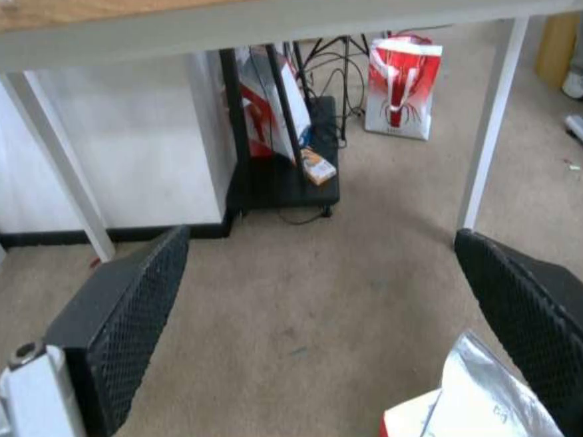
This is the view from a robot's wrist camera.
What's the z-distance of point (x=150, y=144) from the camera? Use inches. 39.9 inches
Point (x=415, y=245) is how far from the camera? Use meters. 1.061 meters
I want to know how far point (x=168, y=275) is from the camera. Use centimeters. 10.0 centimeters
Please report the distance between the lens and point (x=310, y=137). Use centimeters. 138.6 centimeters
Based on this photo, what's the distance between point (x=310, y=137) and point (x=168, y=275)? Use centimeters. 132.0 centimeters
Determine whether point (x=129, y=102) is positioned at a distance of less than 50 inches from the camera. Yes
